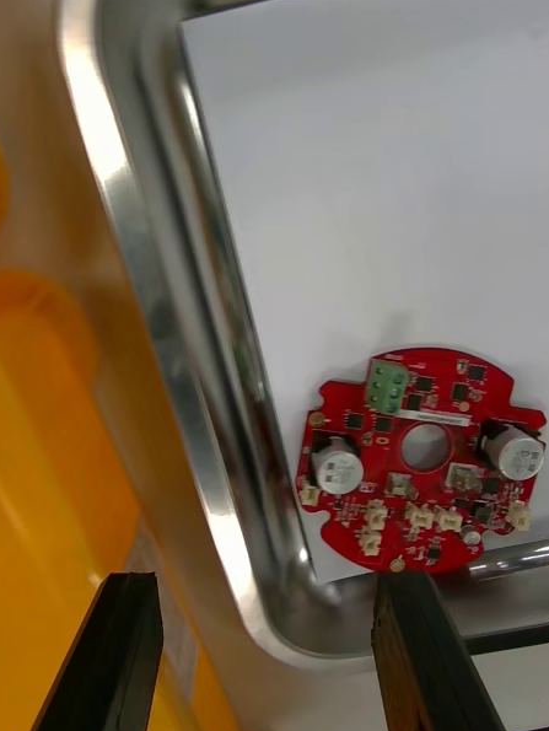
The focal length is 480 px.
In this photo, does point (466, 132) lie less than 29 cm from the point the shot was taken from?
yes
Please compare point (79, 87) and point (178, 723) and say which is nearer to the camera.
point (79, 87)
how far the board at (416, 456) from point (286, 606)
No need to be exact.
about 8 cm
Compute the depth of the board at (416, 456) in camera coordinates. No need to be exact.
about 18 cm
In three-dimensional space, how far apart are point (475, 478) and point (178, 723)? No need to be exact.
about 13 cm
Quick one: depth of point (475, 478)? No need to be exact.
about 18 cm
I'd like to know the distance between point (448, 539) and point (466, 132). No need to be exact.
about 15 cm
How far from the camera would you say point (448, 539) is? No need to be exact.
about 19 cm
